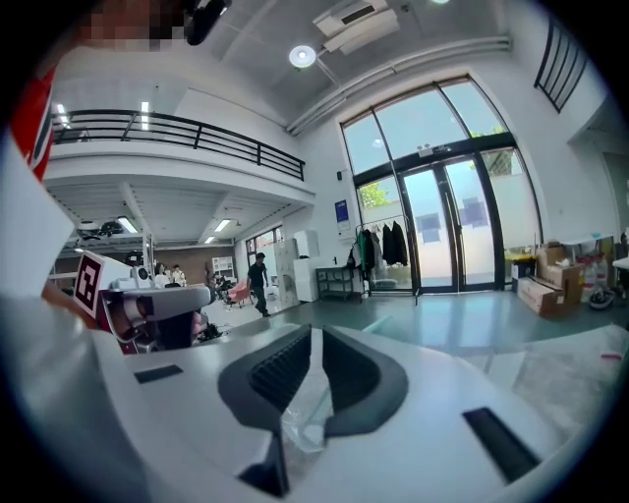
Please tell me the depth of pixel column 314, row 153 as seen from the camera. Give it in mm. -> ~3518 millimetres.
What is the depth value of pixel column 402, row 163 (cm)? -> ~244.8 centimetres.
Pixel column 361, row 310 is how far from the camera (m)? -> ~2.350 metres.
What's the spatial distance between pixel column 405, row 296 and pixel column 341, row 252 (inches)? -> ~62.1 inches.
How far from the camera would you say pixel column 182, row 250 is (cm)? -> ~507.6 centimetres.
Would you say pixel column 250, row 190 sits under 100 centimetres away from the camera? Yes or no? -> No.
